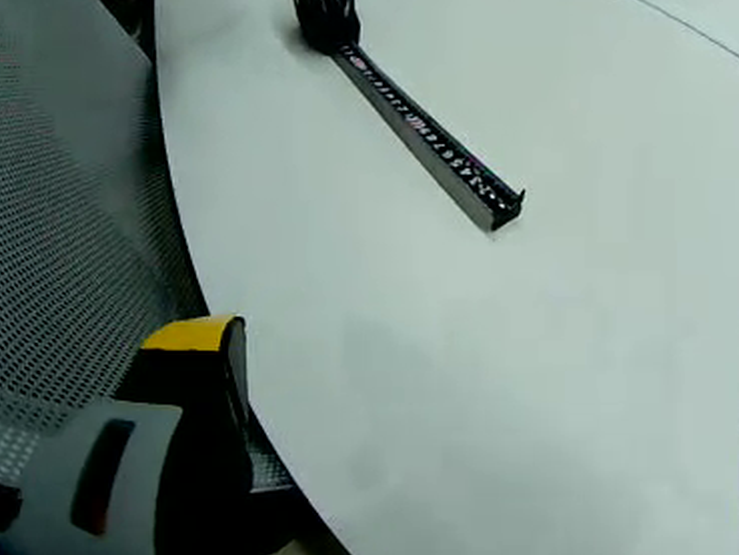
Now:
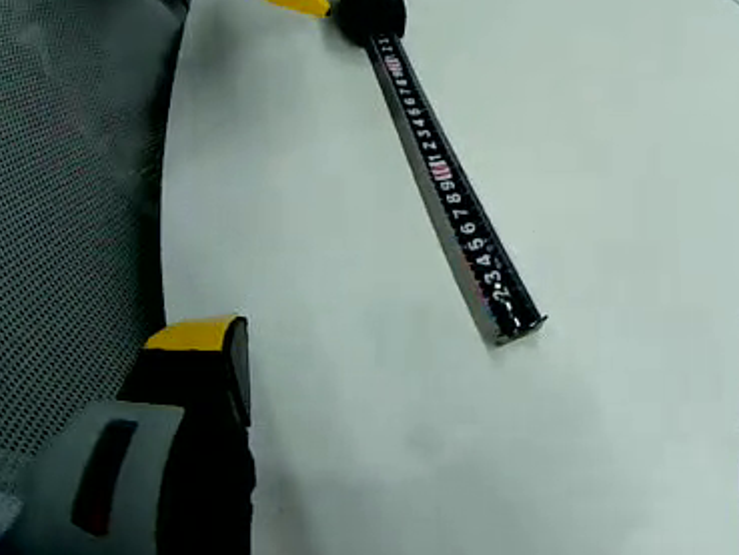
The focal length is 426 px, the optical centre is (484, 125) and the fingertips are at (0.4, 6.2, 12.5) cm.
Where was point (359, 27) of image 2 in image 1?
[324, 40]
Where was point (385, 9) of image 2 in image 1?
[343, 23]
